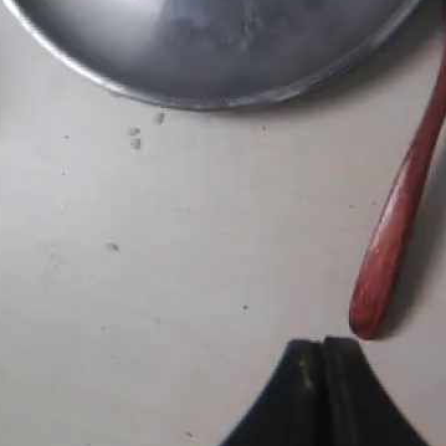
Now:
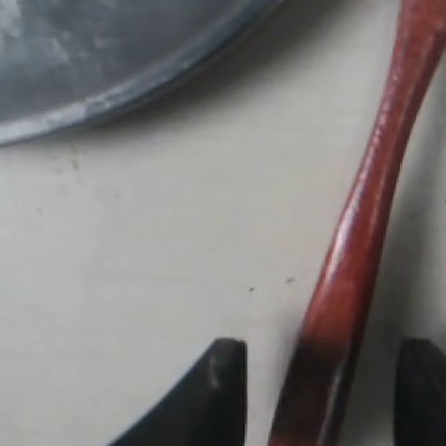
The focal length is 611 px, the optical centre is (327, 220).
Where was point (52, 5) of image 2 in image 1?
[265, 43]
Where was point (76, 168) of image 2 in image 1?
[265, 132]
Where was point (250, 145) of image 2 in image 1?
[358, 123]
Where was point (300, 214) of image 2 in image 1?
[383, 164]
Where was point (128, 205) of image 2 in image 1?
[287, 153]
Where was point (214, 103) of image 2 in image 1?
[341, 99]
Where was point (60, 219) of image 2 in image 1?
[250, 158]
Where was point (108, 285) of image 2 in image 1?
[271, 198]
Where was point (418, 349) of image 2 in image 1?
on the gripper
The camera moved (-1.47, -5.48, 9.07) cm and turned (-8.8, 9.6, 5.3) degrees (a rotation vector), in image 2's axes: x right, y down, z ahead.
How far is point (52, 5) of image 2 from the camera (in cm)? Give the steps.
In image 1: (265, 43)
Lens distortion: small
With the camera's turn undone = (265, 43) rotated by (8.8, -9.6, -5.3) degrees = (129, -61)
Disparity in x = 129 − 52 = 77 px
Pixels from centre = 129 − 327 = -198 px
Depth = (focal length × move right − pixels from centre × move ahead) / disparity = (611 × (-1.47) − (-198) × 9.07) / 77 = (-898.17 − (-1795.86)) / 77 = 897.69 / 77 = 11.7 cm
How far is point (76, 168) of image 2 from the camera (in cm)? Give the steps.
In image 1: (265, 132)
Lens distortion: small
With the camera's turn undone = (265, 132) rotated by (8.8, -9.6, -5.3) degrees = (142, 40)
Disparity in y = 40 − 168 = -128 px
Pixels from centre = 40 − 220 = -180 px
Depth = (focal length × move down − pixels from centre × move ahead) / disparity = (611 × (-5.48) − (-180) × 9.07) / (-128) = (-3348.28 − (-1632.6)) / (-128) = -1715.68 / (-128) = 13.4 cm
